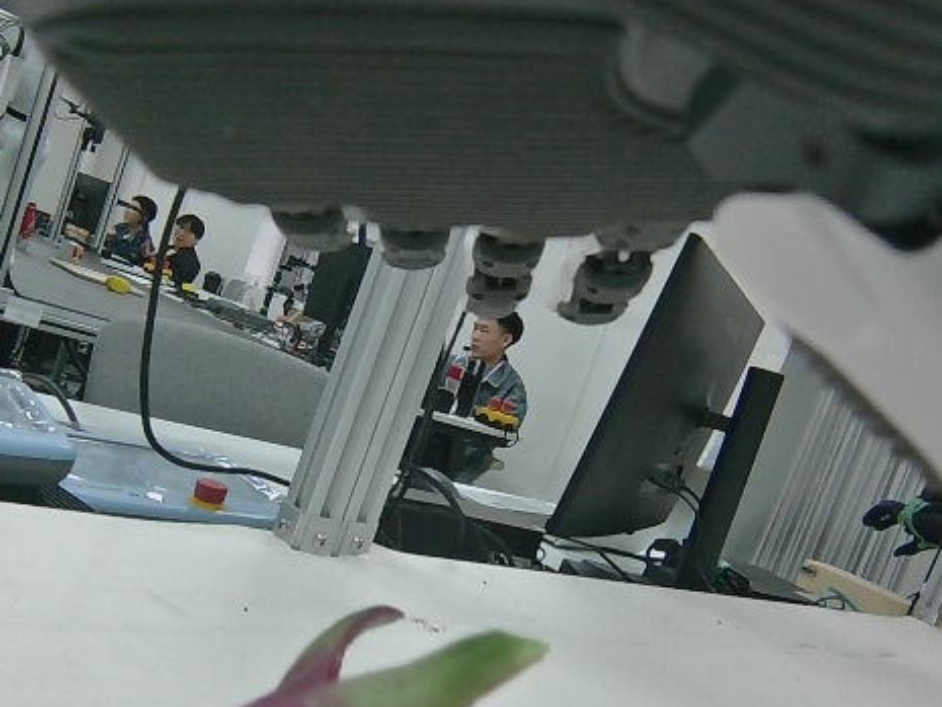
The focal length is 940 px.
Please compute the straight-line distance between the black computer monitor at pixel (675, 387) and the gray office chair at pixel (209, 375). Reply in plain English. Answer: From the black computer monitor at pixel (675, 387) to the gray office chair at pixel (209, 375) it is 28.4 inches.
